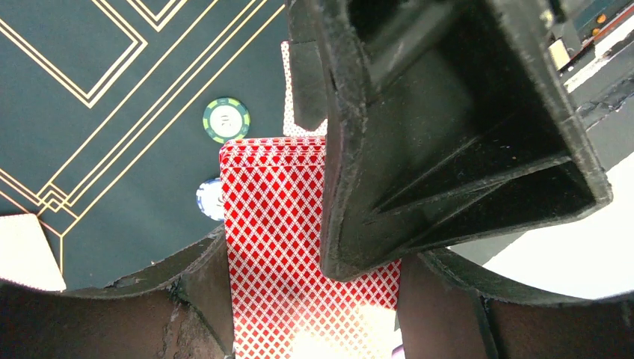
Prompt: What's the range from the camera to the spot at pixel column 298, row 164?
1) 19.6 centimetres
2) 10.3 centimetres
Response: 2

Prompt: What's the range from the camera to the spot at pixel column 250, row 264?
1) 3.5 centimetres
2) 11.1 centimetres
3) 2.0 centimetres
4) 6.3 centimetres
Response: 2

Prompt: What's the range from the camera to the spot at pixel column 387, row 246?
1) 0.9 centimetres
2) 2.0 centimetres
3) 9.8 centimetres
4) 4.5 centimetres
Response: 3

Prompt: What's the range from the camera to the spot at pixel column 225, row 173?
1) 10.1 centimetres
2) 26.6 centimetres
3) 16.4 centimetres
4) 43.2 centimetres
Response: 1

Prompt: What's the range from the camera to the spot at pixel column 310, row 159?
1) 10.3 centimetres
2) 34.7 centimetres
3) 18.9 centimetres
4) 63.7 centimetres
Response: 1

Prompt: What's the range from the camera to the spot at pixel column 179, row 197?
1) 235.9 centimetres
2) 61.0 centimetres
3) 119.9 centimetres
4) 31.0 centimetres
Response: 4

